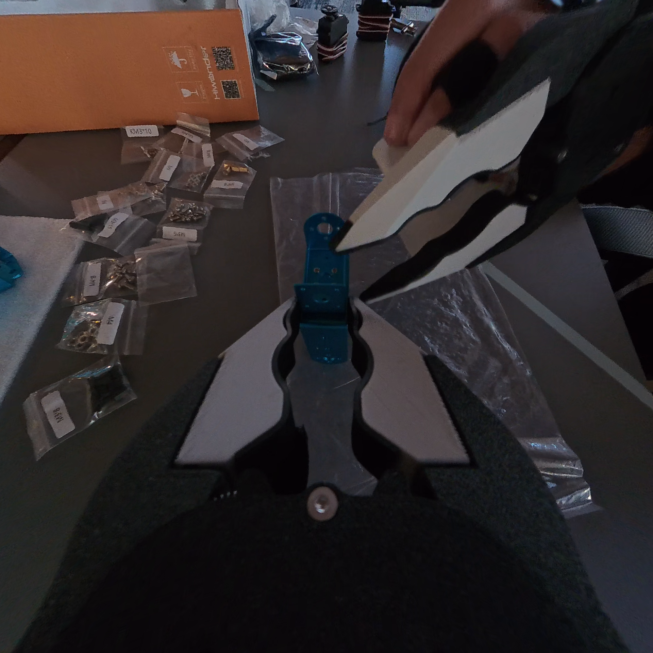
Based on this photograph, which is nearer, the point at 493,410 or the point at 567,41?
the point at 567,41

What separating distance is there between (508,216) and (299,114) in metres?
0.290

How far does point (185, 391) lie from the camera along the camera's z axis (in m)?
0.080

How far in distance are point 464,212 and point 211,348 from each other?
18.8 centimetres

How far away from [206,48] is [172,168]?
0.109 metres

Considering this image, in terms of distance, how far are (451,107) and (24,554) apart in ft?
1.016

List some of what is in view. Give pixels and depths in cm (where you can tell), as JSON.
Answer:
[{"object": "clear plastic bag", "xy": [449, 339]}, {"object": "orange box", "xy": [116, 67], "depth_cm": 25.2}]

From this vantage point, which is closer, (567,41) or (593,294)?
(567,41)

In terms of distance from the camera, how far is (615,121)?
12.7 centimetres

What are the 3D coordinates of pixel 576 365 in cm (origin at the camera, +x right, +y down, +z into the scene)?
(18.6, 2.9, 20.4)

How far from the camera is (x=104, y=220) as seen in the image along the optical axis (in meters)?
0.234

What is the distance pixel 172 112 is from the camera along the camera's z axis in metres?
0.290

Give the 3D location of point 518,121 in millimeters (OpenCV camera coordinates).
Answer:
(78, -83, 111)

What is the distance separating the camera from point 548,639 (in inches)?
1.48

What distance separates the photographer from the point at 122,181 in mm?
265

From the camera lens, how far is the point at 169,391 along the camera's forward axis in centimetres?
18.4

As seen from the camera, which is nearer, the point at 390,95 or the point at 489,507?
the point at 489,507

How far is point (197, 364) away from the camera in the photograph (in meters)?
0.192
